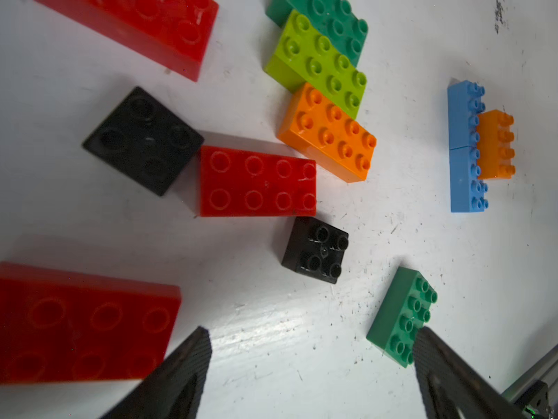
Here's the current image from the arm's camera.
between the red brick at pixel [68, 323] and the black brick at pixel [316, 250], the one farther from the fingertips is the red brick.
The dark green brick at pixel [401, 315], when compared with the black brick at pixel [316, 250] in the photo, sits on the right.
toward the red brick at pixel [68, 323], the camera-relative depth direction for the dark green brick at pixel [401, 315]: closer
